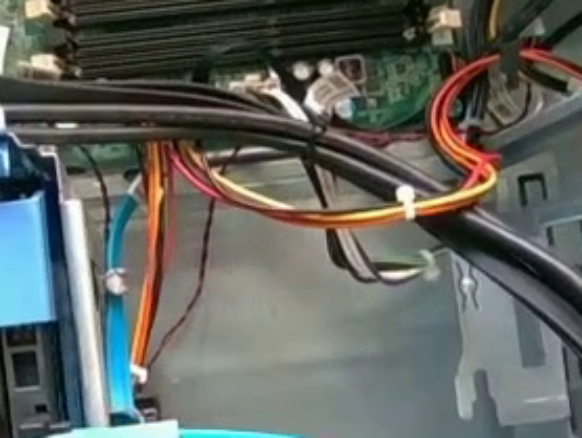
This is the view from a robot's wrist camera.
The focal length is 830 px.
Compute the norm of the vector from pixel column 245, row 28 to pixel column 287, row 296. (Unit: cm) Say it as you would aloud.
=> eleven centimetres
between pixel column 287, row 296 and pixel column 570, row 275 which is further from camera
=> pixel column 287, row 296
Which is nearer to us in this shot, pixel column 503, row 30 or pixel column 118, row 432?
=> pixel column 118, row 432
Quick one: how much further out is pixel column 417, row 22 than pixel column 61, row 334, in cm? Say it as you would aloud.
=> fifteen centimetres
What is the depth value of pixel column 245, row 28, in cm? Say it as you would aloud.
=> thirty-two centimetres
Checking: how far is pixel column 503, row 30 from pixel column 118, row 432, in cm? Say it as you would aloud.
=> twenty-four centimetres
